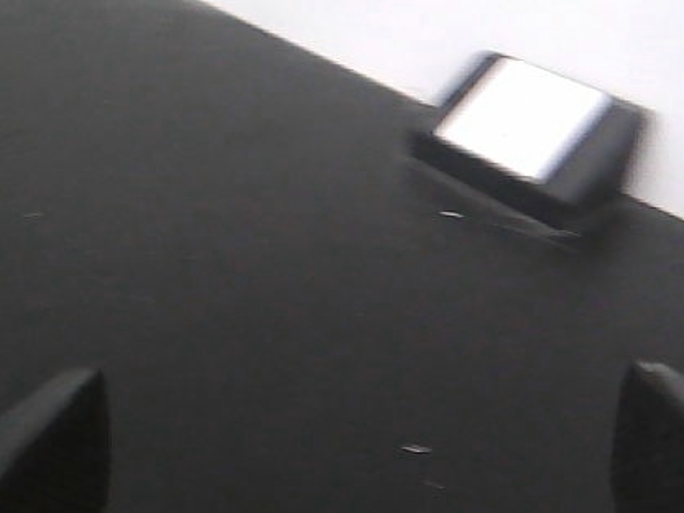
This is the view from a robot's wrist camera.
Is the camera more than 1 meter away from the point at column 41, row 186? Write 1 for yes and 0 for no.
0
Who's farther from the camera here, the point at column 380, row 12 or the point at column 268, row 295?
I think the point at column 380, row 12.
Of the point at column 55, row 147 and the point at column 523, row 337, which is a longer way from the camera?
The point at column 55, row 147, I'd say.
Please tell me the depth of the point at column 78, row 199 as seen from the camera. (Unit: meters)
Looks like 0.545 meters.
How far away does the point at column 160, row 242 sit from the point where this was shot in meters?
The camera is 0.511 meters from the point at column 160, row 242.
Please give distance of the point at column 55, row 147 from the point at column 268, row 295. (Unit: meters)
Just about 0.235 meters.
